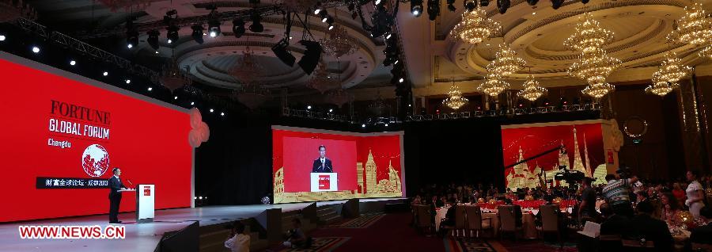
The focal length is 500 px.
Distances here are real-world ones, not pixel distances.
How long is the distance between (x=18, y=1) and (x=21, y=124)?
4.41 meters

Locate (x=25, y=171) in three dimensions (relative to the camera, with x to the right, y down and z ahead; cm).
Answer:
(-641, 88, 962)

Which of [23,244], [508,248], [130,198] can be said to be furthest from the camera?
[130,198]

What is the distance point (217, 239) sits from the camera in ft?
26.1

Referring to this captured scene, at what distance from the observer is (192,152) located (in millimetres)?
15469

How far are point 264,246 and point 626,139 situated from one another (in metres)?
16.2

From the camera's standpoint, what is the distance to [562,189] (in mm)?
11609

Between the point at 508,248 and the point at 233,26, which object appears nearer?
the point at 508,248

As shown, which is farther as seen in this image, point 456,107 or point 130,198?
point 456,107

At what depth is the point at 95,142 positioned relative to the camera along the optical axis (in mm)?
11227

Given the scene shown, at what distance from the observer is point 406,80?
55.7 feet

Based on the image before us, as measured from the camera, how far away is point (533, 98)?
14.0 m

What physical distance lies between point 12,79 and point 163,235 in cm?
529

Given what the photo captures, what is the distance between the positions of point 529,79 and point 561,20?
6.55 feet

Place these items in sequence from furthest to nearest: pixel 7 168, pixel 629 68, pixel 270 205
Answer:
1. pixel 629 68
2. pixel 270 205
3. pixel 7 168

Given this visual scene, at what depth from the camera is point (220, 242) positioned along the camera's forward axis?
7926mm

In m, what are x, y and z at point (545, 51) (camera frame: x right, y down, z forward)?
(6.26, -2.47, 16.38)

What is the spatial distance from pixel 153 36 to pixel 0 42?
267 cm

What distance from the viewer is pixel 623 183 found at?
583 cm

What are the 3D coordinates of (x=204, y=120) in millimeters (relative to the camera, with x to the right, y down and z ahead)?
(-4935, -193, 16156)

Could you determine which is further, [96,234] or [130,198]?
[130,198]

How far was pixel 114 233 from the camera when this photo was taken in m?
7.06

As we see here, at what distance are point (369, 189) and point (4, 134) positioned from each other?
12.6m
